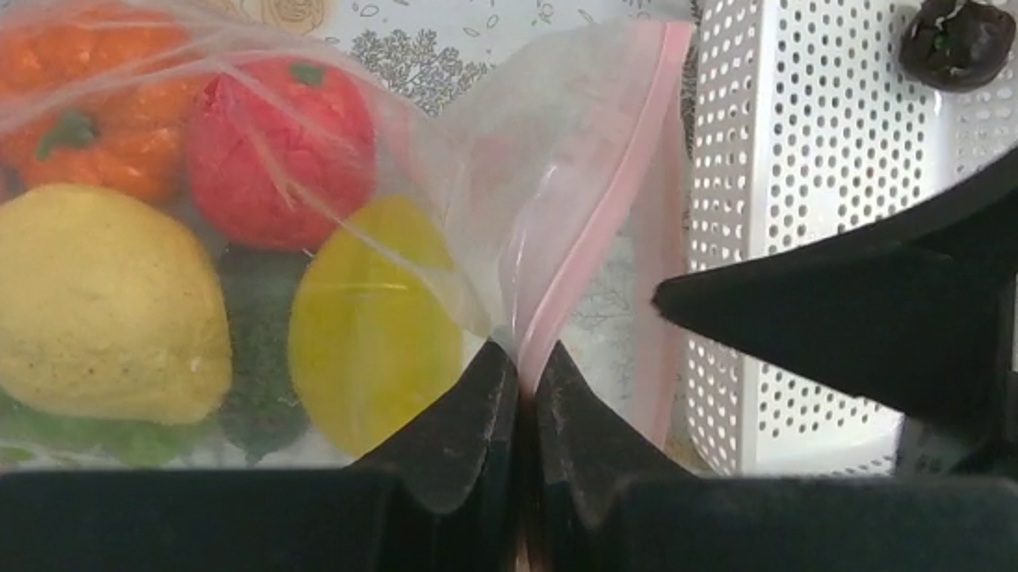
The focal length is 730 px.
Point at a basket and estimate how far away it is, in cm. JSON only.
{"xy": [818, 140], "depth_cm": 43.9}
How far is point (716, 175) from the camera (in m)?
0.364
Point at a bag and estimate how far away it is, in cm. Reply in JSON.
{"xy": [233, 260], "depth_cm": 26.4}
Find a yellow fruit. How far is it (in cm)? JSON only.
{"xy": [88, 298], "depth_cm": 21.3}
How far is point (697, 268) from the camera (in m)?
0.389
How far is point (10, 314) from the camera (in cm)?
21.1
